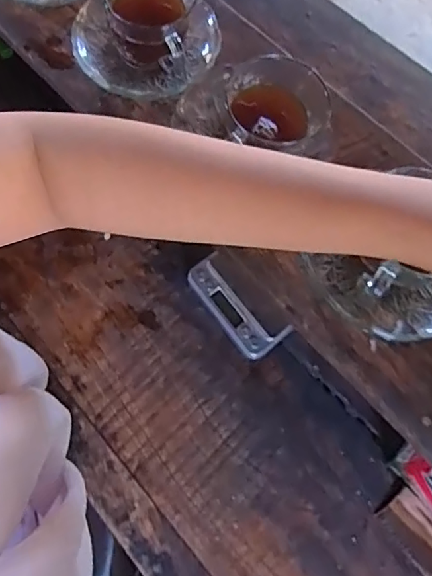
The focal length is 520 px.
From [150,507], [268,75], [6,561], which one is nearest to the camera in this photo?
[6,561]

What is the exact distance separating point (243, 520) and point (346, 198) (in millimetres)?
381

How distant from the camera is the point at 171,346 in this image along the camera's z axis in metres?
0.56

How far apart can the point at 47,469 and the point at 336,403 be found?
1.159ft

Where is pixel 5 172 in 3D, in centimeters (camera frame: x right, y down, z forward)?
(-11.2, -6.1, 25.5)

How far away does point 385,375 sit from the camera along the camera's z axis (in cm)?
43.9

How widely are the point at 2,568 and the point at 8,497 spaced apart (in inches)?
1.02

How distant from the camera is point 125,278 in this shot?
0.57 meters

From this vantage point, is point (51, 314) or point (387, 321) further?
point (51, 314)

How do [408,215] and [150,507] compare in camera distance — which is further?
[150,507]

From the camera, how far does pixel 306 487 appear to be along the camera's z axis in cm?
55.7

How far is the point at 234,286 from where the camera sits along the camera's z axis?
56.8 centimetres

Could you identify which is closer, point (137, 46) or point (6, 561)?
point (6, 561)

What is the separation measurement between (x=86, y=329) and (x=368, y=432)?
0.960 ft

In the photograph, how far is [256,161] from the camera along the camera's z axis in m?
0.26

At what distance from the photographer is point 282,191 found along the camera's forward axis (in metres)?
0.25

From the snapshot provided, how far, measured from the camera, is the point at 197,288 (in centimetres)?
56.6

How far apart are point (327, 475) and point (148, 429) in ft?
0.56

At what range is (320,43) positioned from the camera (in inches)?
27.06

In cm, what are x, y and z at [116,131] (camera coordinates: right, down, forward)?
(-5.5, -8.7, 27.0)

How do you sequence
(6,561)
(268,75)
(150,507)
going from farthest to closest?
(150,507), (268,75), (6,561)

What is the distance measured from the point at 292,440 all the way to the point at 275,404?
3.4 cm

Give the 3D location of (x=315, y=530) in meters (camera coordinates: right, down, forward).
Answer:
(0.080, 0.205, 0.549)
